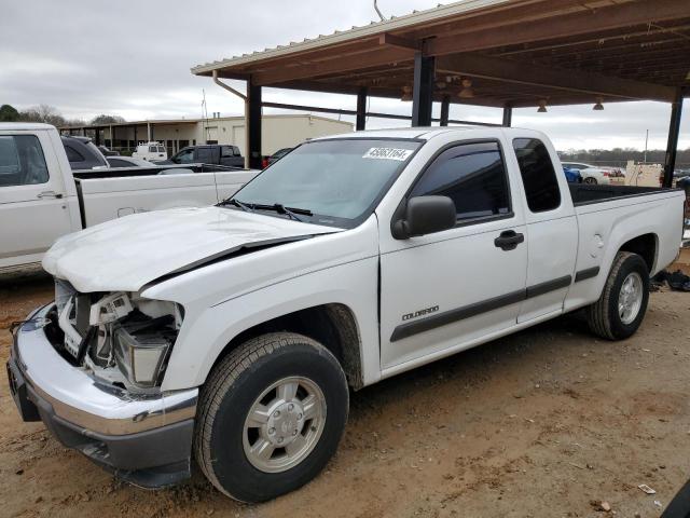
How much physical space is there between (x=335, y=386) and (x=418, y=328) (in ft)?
2.22

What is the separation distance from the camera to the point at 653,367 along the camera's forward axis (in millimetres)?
4711

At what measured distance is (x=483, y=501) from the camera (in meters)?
2.87

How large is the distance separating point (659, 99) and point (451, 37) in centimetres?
790

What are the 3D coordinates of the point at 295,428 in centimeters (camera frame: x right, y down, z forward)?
(-24, 84, 282)

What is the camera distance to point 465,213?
365cm

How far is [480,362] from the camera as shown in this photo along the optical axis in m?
4.70

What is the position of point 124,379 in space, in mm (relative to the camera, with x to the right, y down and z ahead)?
(-988, 539, 2545)

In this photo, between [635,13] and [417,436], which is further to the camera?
[635,13]

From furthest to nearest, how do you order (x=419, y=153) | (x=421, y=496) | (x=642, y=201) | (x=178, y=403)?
(x=642, y=201) > (x=419, y=153) > (x=421, y=496) > (x=178, y=403)

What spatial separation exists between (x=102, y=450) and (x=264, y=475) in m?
0.75

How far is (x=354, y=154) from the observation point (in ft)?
12.4

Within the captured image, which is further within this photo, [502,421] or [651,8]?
[651,8]

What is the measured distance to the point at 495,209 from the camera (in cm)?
385

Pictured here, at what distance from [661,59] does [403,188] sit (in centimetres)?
963

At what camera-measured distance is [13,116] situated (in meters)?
42.8

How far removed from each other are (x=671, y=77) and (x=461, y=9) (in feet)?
25.4

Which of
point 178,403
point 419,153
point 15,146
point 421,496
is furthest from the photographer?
point 15,146

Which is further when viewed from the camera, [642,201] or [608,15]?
[608,15]

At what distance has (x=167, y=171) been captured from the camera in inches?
316

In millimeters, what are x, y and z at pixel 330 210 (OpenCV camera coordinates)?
(-86, -283, 3354)

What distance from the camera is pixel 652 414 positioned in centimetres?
385

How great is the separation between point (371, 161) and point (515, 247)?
116 cm
